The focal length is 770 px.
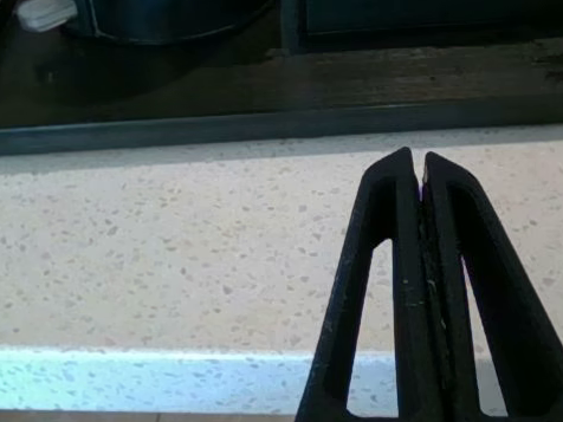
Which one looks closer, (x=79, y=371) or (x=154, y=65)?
(x=79, y=371)

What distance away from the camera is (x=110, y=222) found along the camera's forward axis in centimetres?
35.6

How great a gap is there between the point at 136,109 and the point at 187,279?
0.381 ft

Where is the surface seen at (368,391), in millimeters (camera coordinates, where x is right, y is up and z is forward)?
(33, -69, 289)

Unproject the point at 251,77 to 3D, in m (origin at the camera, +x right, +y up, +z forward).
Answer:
(-0.016, 0.072, 0.423)

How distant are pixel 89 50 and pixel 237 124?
4.82 inches

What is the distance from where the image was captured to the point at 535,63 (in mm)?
415

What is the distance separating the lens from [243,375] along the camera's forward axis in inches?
11.72

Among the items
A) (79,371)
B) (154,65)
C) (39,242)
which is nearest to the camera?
(79,371)

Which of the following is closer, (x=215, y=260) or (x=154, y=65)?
(x=215, y=260)

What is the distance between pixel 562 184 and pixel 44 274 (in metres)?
0.234

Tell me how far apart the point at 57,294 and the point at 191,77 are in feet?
0.504

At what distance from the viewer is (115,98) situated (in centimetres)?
41.3

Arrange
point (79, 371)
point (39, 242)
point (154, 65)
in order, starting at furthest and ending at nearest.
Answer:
1. point (154, 65)
2. point (39, 242)
3. point (79, 371)

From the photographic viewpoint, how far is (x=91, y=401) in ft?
1.021

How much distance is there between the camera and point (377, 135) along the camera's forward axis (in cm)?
38.2

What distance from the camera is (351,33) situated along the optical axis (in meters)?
0.447

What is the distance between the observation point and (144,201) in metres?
0.365

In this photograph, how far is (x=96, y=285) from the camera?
327 mm

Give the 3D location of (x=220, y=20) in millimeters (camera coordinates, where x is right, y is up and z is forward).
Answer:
(-34, 109, 448)

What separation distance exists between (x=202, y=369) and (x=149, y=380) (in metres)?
0.022

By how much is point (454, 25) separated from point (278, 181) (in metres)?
0.159
